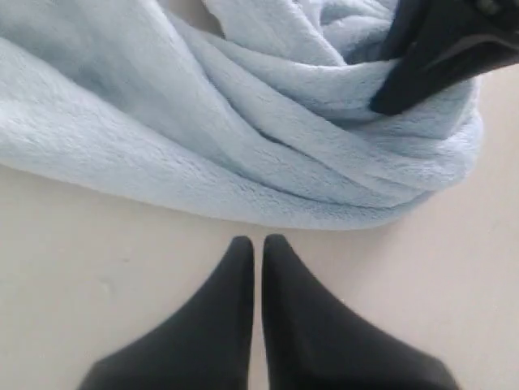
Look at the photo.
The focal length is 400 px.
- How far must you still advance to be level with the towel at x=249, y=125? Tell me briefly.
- Looks like 0.129 m.
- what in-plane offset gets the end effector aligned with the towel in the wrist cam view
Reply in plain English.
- Needs 0.007 m left and 0.018 m up to point at the towel.
